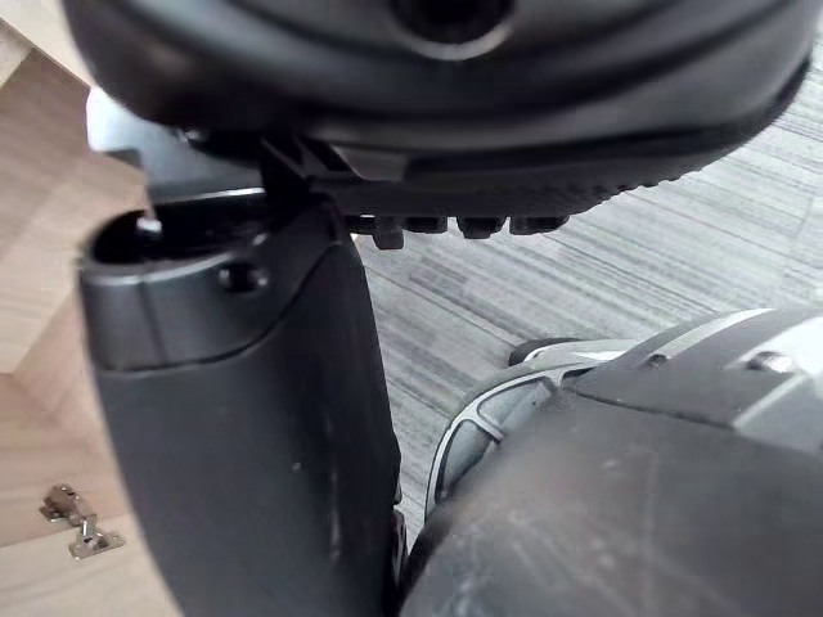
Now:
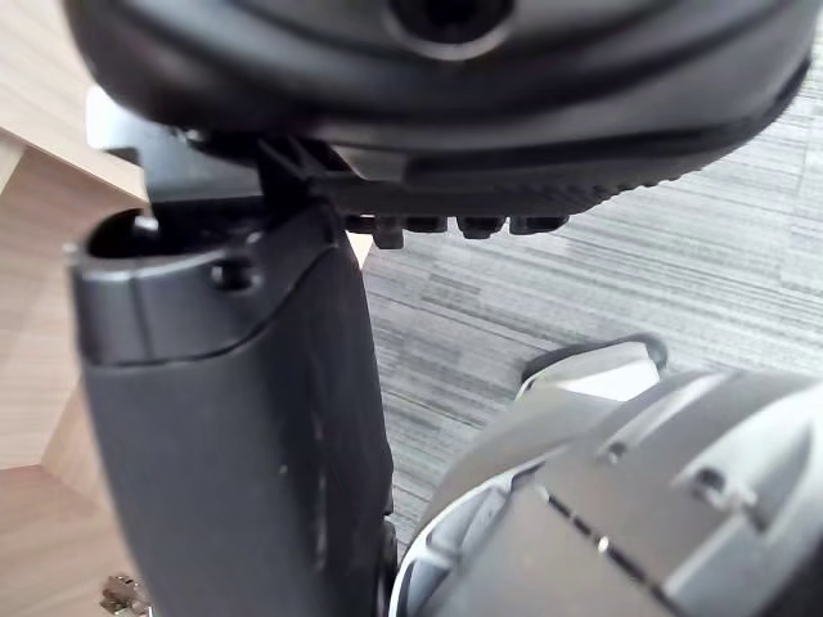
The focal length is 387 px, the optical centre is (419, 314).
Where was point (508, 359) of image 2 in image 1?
[480, 350]
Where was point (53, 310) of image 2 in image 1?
[48, 226]
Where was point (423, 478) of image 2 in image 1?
hidden
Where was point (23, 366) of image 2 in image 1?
[11, 275]
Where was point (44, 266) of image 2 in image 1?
[41, 179]
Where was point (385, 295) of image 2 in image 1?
[374, 269]
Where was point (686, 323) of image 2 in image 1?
hidden
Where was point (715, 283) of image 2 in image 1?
[698, 311]
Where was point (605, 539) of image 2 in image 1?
moved
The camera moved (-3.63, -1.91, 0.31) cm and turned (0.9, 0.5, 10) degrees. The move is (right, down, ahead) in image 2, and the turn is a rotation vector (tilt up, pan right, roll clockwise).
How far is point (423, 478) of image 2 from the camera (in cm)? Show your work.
In image 1: hidden, so can't triangulate
Estimated depth ≈ 56.4 cm
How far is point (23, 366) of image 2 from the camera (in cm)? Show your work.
In image 1: (11, 275)
Lens distortion: too large to triangulate
Estimated depth ≈ 57.1 cm
